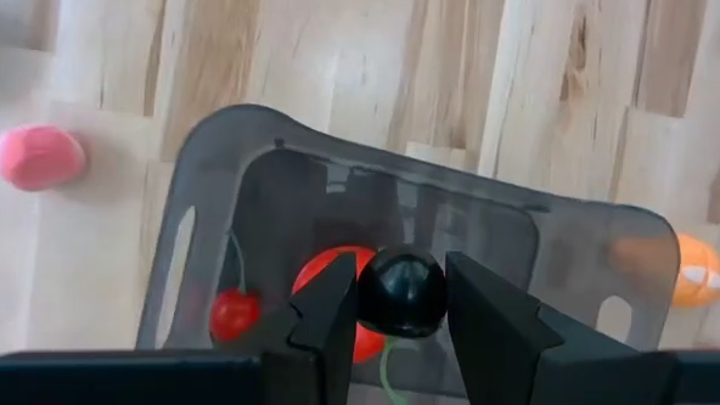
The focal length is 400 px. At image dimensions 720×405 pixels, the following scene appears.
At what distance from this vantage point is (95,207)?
203 mm

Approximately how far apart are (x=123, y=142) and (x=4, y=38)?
0.229 feet

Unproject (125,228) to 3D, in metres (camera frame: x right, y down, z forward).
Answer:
(-0.121, 0.013, 0.206)

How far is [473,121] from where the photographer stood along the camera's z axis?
228mm

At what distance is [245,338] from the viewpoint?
0.061m

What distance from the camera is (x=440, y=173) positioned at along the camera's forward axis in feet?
0.746

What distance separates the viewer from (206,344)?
0.216m

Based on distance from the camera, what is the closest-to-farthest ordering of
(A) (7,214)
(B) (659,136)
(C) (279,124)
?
1. (C) (279,124)
2. (A) (7,214)
3. (B) (659,136)

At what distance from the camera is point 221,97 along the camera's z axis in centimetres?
20.8

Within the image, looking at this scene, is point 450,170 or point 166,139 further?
point 450,170

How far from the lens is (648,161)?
0.245 metres

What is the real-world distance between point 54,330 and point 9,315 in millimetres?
21

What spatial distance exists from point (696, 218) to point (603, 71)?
118mm

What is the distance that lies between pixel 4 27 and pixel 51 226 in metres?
0.097

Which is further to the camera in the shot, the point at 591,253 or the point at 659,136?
the point at 659,136

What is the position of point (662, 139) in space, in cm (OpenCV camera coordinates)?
(19.4, -4.1, 24.5)

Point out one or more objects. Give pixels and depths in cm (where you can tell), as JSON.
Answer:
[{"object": "red ball", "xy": [324, 262]}, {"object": "dark berry", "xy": [403, 292], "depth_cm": 10.0}, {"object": "small red cherry", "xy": [232, 313], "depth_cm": 19.4}]

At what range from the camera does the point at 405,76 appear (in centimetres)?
22.1
